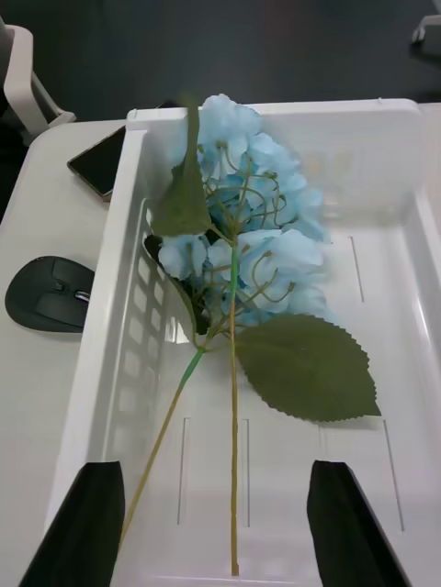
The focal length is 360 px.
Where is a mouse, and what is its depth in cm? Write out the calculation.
Position in the image: (50, 291)
Opposite edges: (40, 330), (55, 257)
Span in pixels = √((55 − 40)² + (330 − 257)²) = 75 px
Actual span ≈ 7.1 cm
Depth = focal length × actual span / span in pixels = 360 × 7.1 / 75 = 34.1 cm
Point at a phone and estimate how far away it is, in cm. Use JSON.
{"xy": [96, 160], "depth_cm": 44.2}
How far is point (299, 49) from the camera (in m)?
1.927
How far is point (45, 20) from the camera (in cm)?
227.6
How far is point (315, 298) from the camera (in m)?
0.298
